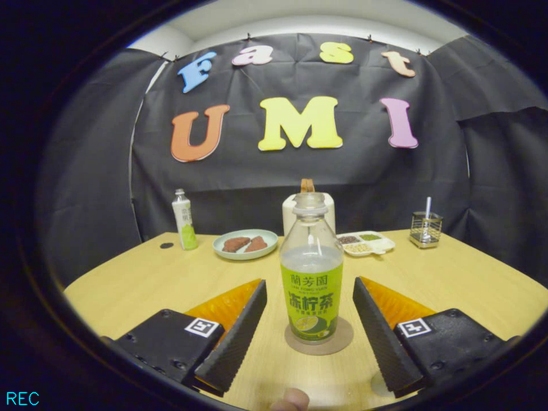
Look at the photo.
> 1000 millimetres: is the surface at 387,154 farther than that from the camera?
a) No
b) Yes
a)
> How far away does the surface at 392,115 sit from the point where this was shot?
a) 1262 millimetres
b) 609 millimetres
b)
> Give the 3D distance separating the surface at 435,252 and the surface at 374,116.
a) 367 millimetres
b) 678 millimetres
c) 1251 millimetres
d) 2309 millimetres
b)
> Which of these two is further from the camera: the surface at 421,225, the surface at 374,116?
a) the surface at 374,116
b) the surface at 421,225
a)
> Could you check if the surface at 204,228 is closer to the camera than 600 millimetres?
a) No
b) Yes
a)
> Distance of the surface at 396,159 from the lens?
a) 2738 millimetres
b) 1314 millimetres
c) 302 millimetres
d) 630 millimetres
d)
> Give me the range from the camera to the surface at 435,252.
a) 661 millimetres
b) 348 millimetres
b)
